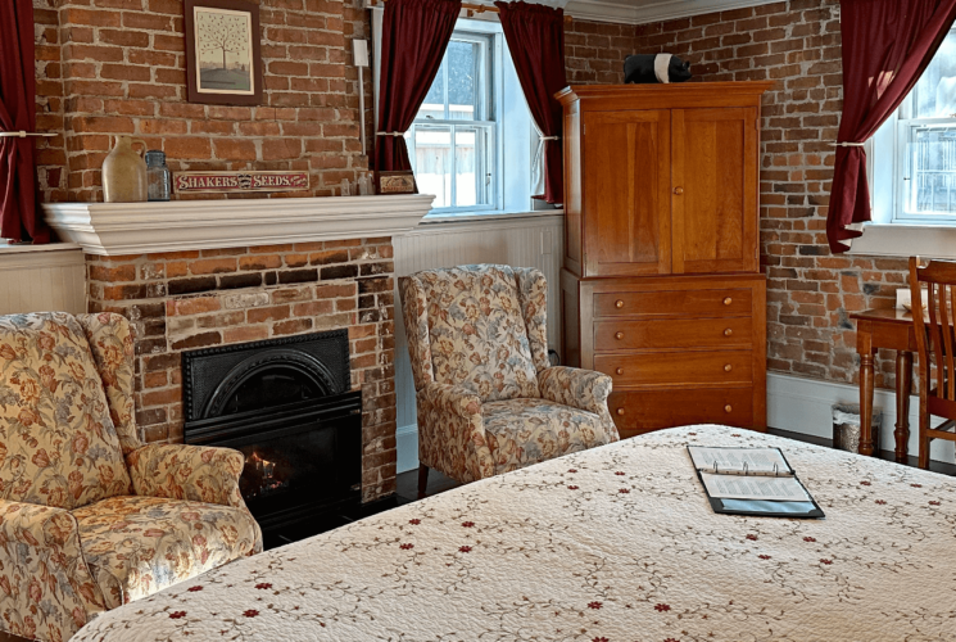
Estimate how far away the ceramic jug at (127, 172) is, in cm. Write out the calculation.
Endpoints: (124, 134), (124, 202)
Physical span ≈ 25.5 cm
Apparent span = 202 − 134 = 68 px
Focal length ≈ 960 px
Distance from the camera = focal length × physical span ÷ apparent span = 960 × 25.5 ÷ 68 = 360.0 cm
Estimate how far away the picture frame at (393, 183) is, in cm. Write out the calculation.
Endpoints: (374, 182), (416, 182)
Physical span ≈ 19.8 cm
Apparent span = 416 − 374 = 42 px
Distance from the camera = focal length × physical span ÷ apparent span = 960 × 19.8 ÷ 42 = 452.6 cm
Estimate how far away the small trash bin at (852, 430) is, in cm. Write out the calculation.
Endpoints: (832, 419), (881, 419)
Physical span ≈ 27.0 cm
Apparent span = 881 − 832 = 49 px
Distance from the camera = focal length × physical span ÷ apparent span = 960 × 27.0 ÷ 49 = 529.0 cm
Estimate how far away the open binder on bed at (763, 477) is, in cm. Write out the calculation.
Endpoints: (687, 445), (823, 516)
Physical span ≈ 41.7 cm
Apparent span = √((823 − 687)² + (516 − 445)²) = 153 px
Distance from the camera = focal length × physical span ÷ apparent span = 960 × 41.7 ÷ 153 = 261.6 cm
